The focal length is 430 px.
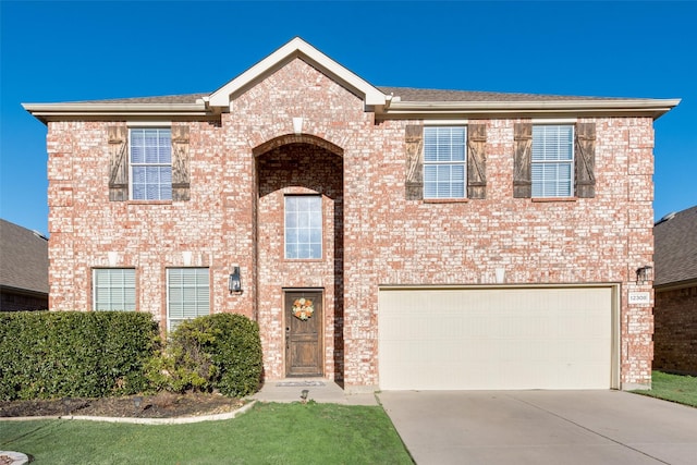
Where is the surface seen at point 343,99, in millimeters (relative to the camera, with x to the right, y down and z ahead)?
(-108, -2917, 9367)

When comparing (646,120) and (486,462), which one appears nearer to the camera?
(486,462)

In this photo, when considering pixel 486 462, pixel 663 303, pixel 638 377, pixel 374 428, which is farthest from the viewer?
pixel 663 303

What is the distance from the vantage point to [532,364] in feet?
31.3

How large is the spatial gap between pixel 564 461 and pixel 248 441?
4.17 m

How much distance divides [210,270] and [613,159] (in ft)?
30.5

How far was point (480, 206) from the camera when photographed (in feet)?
31.1

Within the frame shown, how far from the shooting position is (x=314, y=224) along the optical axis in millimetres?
10477

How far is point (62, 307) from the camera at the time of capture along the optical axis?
369 inches

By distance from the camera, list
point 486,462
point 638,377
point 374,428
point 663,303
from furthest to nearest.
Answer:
1. point 663,303
2. point 638,377
3. point 374,428
4. point 486,462

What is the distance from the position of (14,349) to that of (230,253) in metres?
4.33

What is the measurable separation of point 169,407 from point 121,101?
6957mm

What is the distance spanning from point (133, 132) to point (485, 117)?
26.2 ft

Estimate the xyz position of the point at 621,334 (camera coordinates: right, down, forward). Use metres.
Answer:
(5.98, 2.24, 9.35)

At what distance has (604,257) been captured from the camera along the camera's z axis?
9.40 m

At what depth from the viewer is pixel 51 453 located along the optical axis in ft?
18.1

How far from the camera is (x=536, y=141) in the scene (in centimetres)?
962

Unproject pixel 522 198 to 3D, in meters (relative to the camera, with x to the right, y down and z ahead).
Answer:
(3.85, -0.75, 9.47)

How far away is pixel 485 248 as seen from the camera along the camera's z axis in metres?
9.45

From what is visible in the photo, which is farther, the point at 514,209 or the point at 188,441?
the point at 514,209

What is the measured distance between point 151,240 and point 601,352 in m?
10.4

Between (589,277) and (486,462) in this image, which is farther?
(589,277)

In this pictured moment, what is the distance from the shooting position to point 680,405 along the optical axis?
26.7ft
